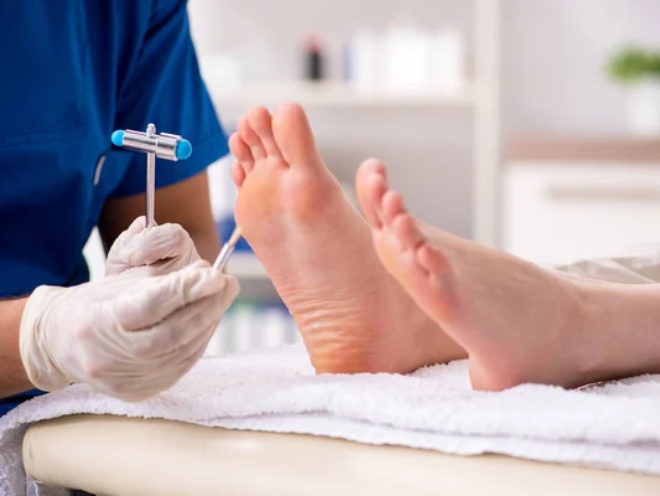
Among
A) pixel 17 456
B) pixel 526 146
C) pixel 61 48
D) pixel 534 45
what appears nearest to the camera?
pixel 17 456

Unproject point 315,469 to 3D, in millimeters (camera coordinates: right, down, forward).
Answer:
(-10, 143, 648)

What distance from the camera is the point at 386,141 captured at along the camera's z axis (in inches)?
131

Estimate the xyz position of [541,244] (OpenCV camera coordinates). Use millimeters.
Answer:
(579, -8, 2742)

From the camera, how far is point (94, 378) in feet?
2.30

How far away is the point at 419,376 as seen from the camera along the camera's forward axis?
2.69 feet

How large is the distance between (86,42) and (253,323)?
1.91m

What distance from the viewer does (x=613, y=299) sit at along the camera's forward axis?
2.53 ft

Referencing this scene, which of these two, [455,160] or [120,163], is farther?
[455,160]

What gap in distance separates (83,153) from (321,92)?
1.97 m

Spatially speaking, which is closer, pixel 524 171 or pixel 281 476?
pixel 281 476

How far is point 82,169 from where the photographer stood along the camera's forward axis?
110 centimetres

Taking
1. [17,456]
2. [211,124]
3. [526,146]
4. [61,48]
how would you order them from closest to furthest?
[17,456] < [61,48] < [211,124] < [526,146]

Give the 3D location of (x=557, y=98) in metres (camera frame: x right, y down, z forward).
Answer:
(0.74, -0.48, 3.24)

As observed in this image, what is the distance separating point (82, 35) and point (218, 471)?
0.63 meters

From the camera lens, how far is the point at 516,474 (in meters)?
0.60

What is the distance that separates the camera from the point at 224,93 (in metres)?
3.03

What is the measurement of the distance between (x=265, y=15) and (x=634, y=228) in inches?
55.3

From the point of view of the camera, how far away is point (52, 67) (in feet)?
3.53

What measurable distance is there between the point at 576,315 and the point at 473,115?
2.63 metres

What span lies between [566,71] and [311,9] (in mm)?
852

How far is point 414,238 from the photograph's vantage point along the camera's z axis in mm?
656

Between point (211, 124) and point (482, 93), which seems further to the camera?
point (482, 93)
